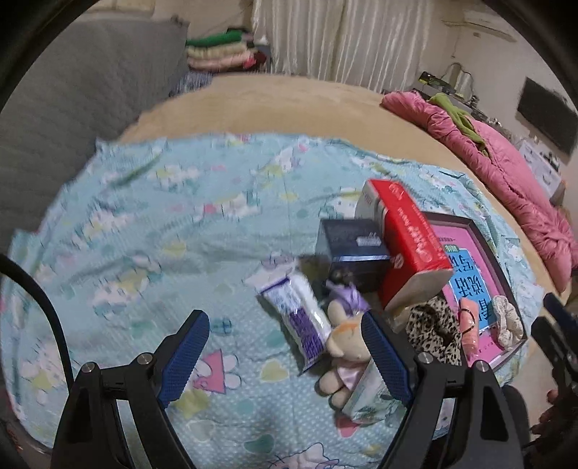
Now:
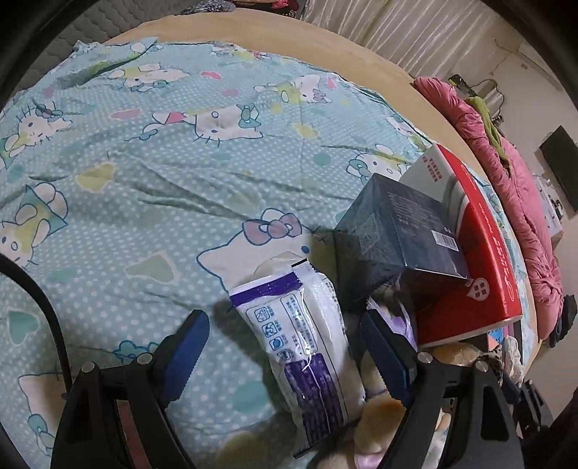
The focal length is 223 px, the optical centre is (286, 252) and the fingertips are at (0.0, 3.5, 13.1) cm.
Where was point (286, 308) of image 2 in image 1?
[284, 290]
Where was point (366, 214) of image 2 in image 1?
[321, 241]
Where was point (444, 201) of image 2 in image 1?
[374, 216]
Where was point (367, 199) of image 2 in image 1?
[320, 233]
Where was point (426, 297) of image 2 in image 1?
[370, 276]
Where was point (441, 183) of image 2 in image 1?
[372, 205]
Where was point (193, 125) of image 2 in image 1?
[221, 213]
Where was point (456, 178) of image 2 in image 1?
[380, 198]
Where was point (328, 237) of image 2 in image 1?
[312, 258]
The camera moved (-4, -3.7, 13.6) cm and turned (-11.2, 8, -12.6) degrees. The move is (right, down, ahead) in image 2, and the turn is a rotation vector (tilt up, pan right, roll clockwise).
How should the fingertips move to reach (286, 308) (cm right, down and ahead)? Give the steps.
Match in image 1: (284, 290)
Lens distortion: small
Corrected for the turn = (284, 290) rotated by (11.2, -8, 12.6) degrees = (250, 242)
Shift in y = 242 - 308 = -66 px
Pixels from centre = 242 - 252 = -10 px
Depth = (focal length * move down - pixels from centre * move ahead) / shift = (223 * (-3.7) - (-10) * 13.6) / (-66) = (-825.1 - (-136)) / (-66) = -689.1 / (-66) = 10.4 cm
Right of the camera = (x - centre x) * depth / focal length = (286 - 286) * 10.4 / 223 = 0.0 cm
Down from the camera = (y - centre y) * depth / focal length = (308 - 252) * 10.4 / 223 = 2.6 cm
Offset = (right, down, depth) - fingertips = (0.0, 2.6, 10.4) - (0.0, 3.5, 13.1) = (0.0, -0.9, -2.7) cm
If I closed now, would that point be between the fingertips? maybe
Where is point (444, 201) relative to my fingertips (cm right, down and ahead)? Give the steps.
Match in image 1: (374, 216)
Lens distortion: too large to triangulate
Depth by eye ~ 15.2 cm
Right of the camera ~ 13.5 cm
Down from the camera ~ -4.4 cm
Offset = (right, down, depth) - fingertips = (13.5, -4.4, 15.2) - (0.0, 3.5, 13.1) = (13.5, -7.9, 2.1) cm
If I closed now, would that point be between the fingertips? no
